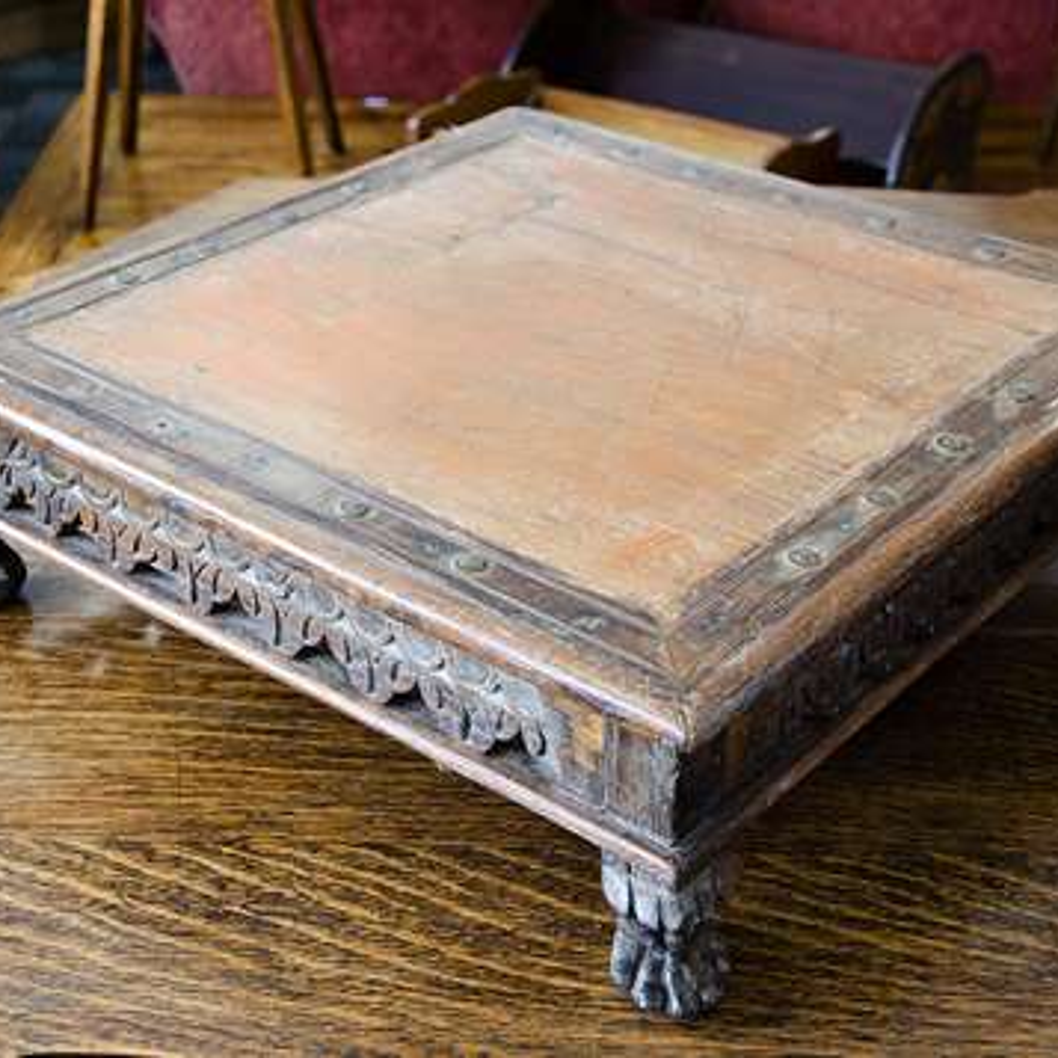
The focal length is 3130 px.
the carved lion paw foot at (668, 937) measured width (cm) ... 4
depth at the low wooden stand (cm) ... 139
